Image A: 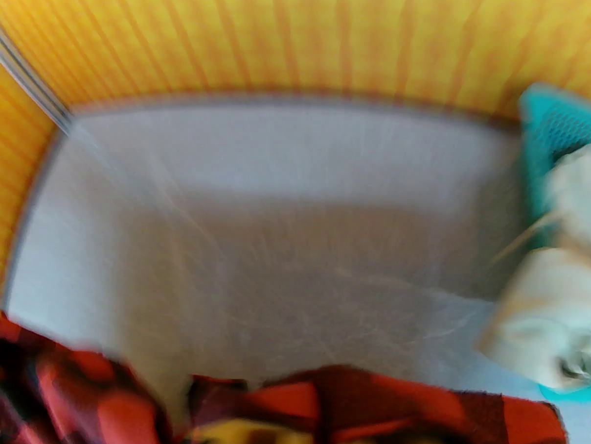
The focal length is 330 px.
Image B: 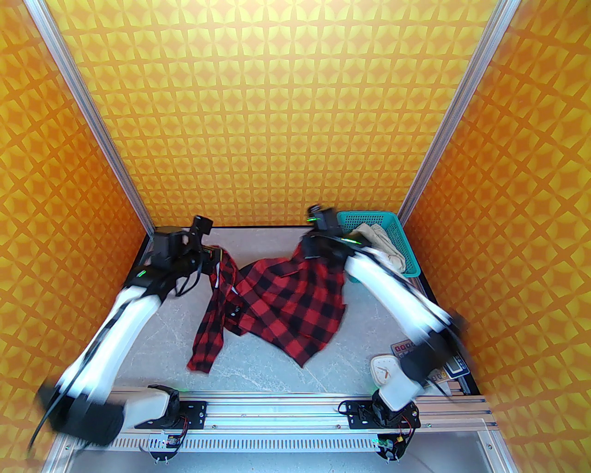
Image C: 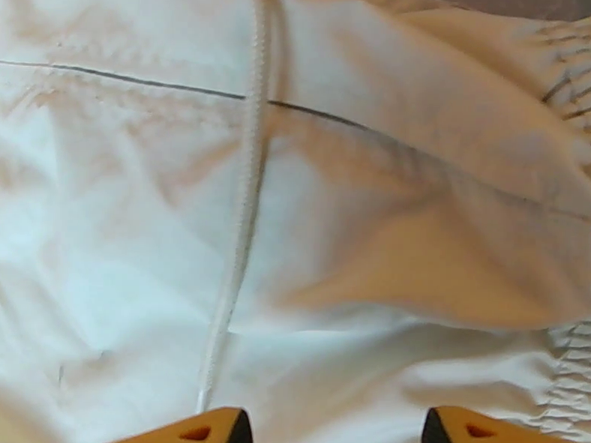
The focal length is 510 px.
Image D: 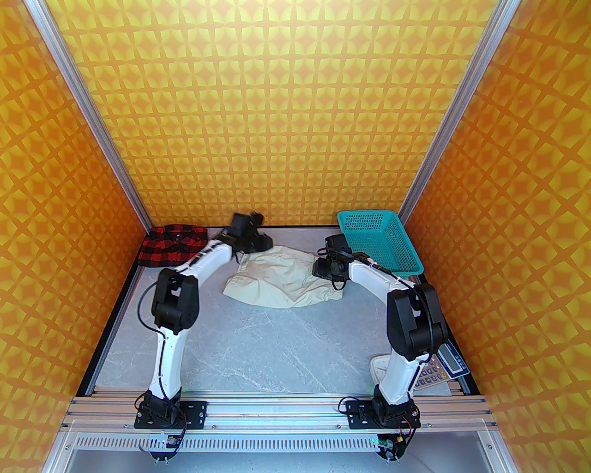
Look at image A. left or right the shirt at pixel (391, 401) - right
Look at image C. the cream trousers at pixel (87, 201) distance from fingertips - 5 inches
